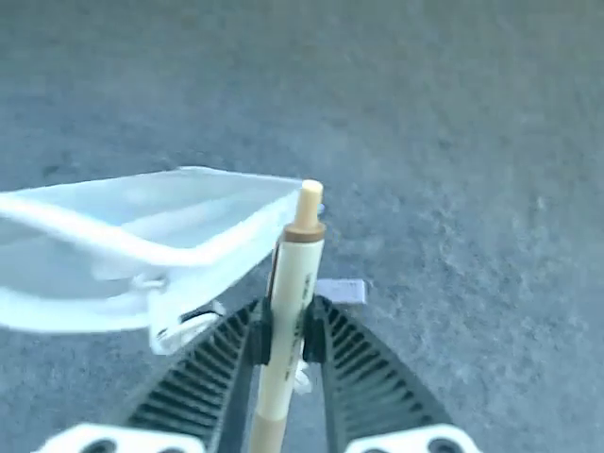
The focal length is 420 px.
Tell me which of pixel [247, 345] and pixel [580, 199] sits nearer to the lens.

pixel [247, 345]

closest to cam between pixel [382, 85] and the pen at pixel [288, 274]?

the pen at pixel [288, 274]

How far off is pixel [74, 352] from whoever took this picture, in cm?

34.1 cm

